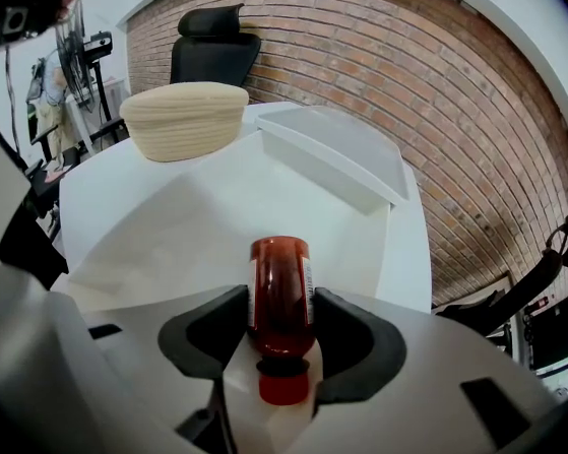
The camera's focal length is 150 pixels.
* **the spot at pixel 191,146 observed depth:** 196 mm.
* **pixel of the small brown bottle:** 280,288
